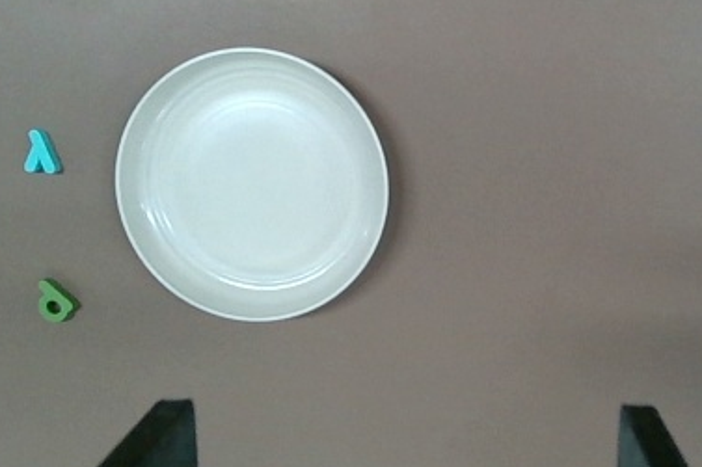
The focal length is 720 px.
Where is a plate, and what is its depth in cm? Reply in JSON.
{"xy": [252, 160], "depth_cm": 53.2}
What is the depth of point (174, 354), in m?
0.558
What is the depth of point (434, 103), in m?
0.525
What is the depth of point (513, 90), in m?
0.521
